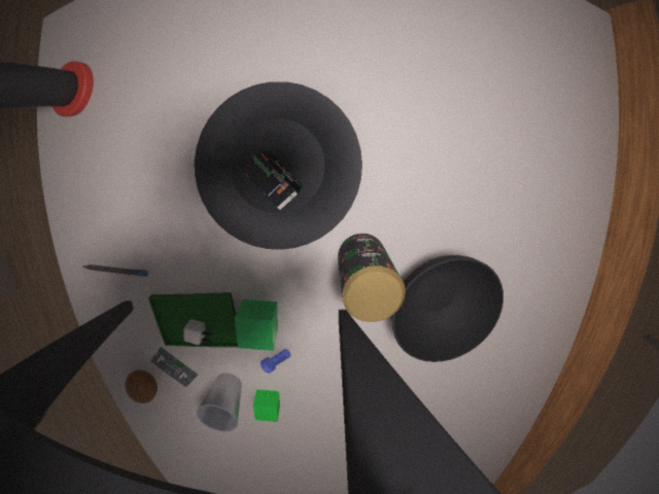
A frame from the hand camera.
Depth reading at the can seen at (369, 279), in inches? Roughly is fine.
12 inches
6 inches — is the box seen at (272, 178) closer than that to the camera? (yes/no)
no
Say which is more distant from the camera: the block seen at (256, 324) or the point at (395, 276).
the block seen at (256, 324)
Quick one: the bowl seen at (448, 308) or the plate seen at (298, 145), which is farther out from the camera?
the bowl
